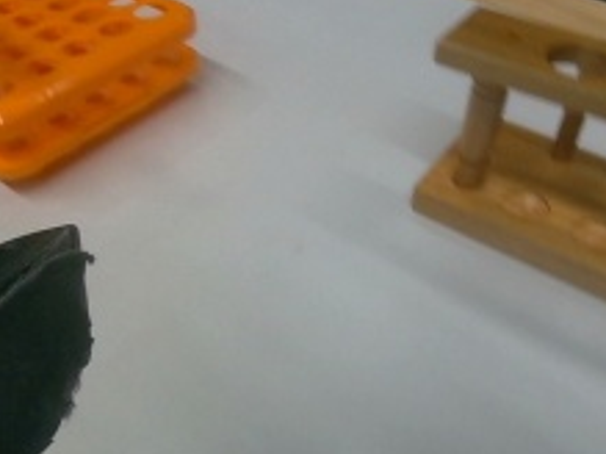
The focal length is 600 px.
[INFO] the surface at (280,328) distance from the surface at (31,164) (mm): 140
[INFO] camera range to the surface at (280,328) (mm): 231
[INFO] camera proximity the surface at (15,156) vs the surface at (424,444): surface at (424,444)
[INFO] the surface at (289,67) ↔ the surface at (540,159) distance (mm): 158
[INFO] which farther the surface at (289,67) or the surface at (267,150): surface at (289,67)
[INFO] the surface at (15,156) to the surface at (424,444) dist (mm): 211
